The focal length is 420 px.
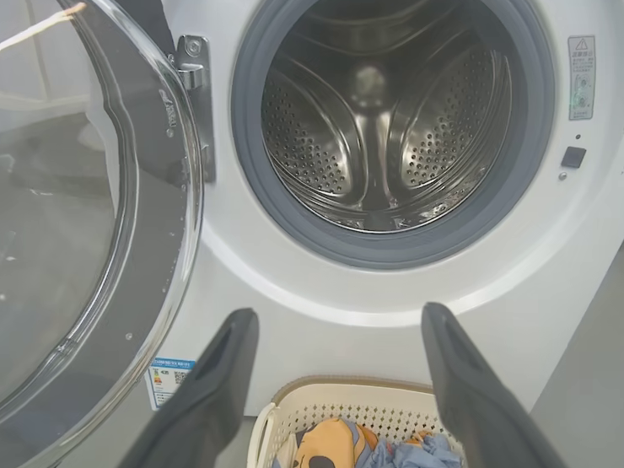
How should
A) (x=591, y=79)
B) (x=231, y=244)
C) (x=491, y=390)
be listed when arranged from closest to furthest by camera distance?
1. (x=491, y=390)
2. (x=591, y=79)
3. (x=231, y=244)

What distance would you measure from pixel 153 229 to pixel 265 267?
18.7 centimetres

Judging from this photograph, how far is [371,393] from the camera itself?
22.15 inches

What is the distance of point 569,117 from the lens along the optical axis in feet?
1.337

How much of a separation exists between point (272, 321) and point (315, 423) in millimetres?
164

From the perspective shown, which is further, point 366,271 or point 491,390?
point 366,271

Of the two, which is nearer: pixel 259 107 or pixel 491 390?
pixel 491 390

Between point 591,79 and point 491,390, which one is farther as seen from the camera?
point 591,79

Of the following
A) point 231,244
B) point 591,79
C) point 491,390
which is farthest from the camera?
point 231,244

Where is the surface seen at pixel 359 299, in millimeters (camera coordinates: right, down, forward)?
(61, 84, 536)

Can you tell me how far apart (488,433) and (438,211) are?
42.9 centimetres

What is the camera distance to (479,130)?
1.422ft

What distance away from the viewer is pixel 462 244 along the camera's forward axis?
1.606 ft

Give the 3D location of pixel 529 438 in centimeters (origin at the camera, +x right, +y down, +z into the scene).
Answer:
(3.8, 3.6, 7.0)

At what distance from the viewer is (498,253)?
494 millimetres

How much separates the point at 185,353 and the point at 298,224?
239 millimetres

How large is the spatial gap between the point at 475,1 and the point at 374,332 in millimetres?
384

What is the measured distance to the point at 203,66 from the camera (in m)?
0.393

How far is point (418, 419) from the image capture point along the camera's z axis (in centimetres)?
56.7

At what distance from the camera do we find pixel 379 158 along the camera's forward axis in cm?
46.9

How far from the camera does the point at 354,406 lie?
1.872 ft

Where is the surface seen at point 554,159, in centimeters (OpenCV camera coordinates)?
(26.1, -8.1, 43.2)

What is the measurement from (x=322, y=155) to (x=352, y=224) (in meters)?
0.089
